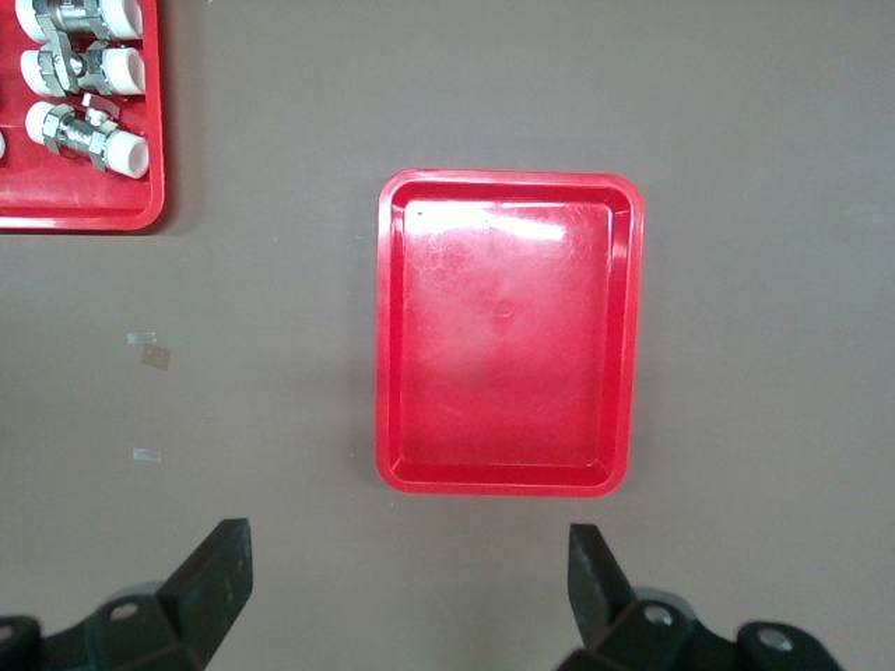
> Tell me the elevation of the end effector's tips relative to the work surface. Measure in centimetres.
41.9 cm.
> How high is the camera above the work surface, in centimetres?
57.5 cm.
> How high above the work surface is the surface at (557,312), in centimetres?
0.0 cm.
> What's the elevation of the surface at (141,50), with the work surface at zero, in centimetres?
2.0 cm.
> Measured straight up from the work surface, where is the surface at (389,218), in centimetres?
3.5 cm.
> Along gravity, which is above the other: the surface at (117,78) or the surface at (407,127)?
The surface at (117,78).
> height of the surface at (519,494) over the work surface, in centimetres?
2.8 cm.
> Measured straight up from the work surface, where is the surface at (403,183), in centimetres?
3.8 cm.
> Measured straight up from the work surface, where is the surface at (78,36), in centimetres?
3.3 cm.
